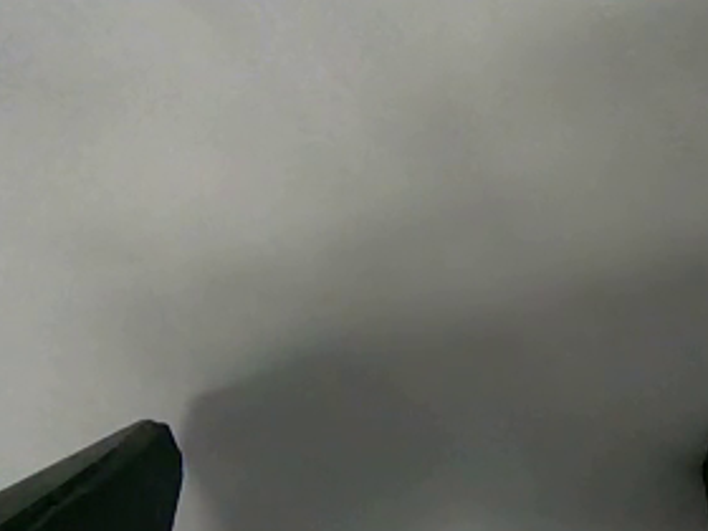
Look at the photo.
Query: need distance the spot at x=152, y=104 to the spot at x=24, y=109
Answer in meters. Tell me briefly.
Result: About 0.020 meters apart.
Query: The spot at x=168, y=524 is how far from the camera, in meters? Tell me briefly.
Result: I'd estimate 0.148 meters.
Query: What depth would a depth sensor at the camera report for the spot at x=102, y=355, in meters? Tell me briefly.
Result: Roughly 0.159 meters from the viewpoint.
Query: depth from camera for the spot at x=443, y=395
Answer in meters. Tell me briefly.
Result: It's roughly 0.148 meters from the lens.
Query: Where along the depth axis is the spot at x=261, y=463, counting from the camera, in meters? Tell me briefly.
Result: The spot at x=261, y=463 sits about 0.158 meters away.
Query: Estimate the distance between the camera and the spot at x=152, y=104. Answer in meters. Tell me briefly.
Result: About 0.147 meters.
